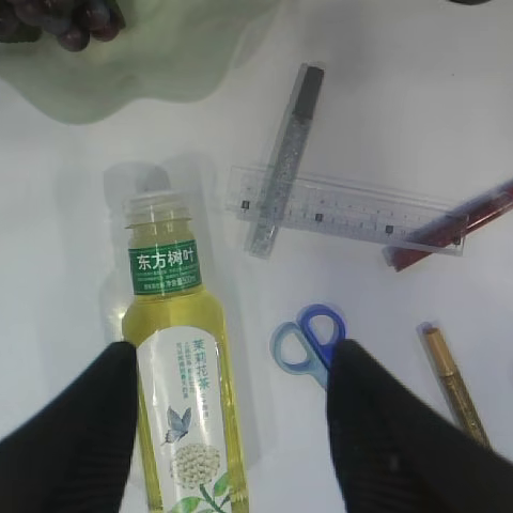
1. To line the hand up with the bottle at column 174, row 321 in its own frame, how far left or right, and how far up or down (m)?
left 0.030 m, then down 0.073 m
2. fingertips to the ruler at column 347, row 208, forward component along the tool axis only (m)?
approx. 0.245 m
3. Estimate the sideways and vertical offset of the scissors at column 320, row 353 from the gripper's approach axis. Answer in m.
right 0.062 m, then down 0.128 m
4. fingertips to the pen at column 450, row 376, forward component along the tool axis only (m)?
approx. 0.210 m
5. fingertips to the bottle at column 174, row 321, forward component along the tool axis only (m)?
approx. 0.152 m
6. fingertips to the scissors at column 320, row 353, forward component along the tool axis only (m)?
approx. 0.206 m
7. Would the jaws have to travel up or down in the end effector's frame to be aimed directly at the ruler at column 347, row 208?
down
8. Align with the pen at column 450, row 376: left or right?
right
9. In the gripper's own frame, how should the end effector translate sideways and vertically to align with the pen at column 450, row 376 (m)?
right 0.154 m, then down 0.149 m
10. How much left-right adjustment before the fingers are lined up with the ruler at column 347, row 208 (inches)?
right 3.2 in
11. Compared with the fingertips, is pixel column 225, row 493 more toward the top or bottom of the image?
bottom
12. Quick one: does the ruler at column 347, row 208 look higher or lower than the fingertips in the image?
higher
